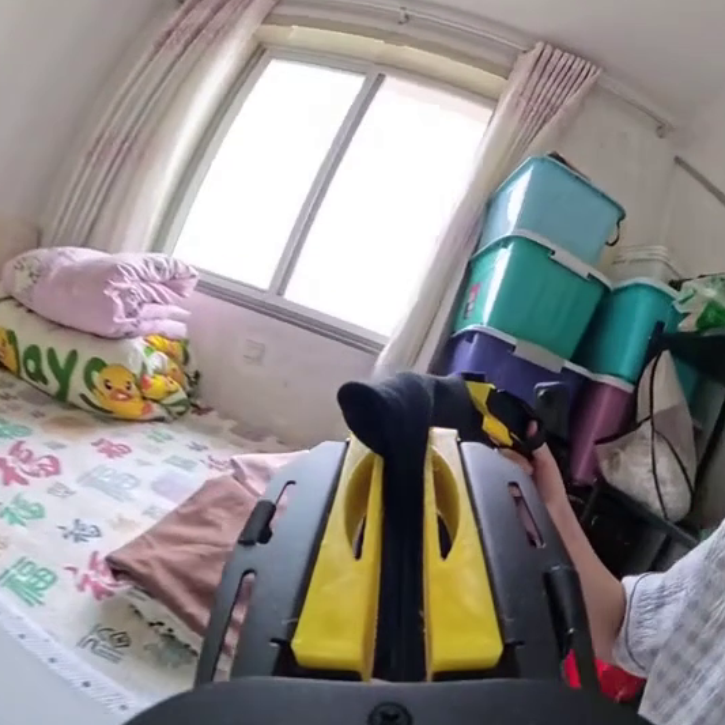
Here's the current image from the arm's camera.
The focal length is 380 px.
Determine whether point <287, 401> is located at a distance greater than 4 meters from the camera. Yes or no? no
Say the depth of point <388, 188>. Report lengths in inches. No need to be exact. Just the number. 86
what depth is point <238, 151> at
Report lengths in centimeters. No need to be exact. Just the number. 231
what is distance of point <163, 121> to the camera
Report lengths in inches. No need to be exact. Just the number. 76
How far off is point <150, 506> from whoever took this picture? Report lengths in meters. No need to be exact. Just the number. 0.96
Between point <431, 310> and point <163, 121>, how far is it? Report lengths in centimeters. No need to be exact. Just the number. 199
